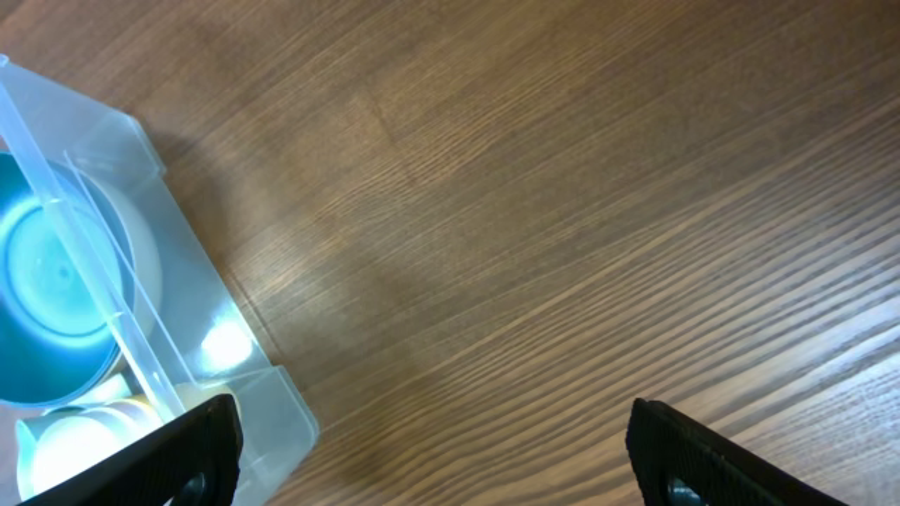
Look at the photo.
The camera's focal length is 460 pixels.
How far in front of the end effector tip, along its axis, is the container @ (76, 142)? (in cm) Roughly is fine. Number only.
25
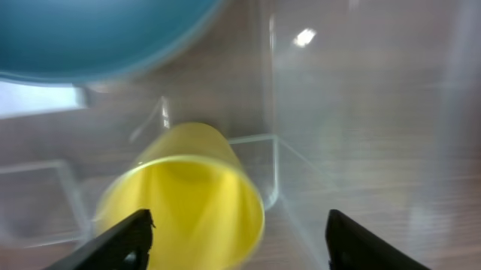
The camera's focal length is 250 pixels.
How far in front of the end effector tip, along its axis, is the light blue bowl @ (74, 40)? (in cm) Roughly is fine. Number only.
7
